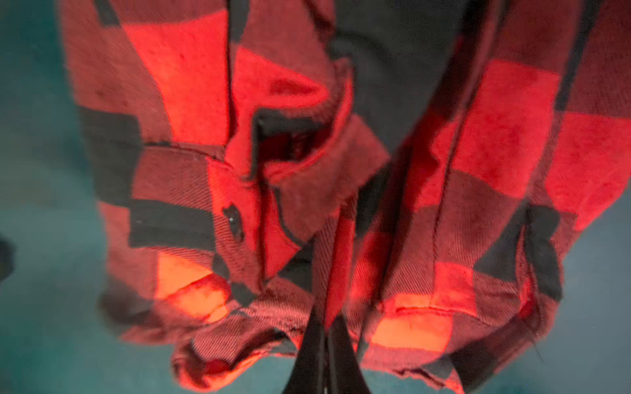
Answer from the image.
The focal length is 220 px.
Query: Give me the side offset to the plaid cloth near 443,166, measured from the fingertips. Answer in mm.
Result: 49 mm right
Query: Along the approach axis only, how far from the fingertips to the plaid cloth near 443,166 (mm)?
Result: 17 mm
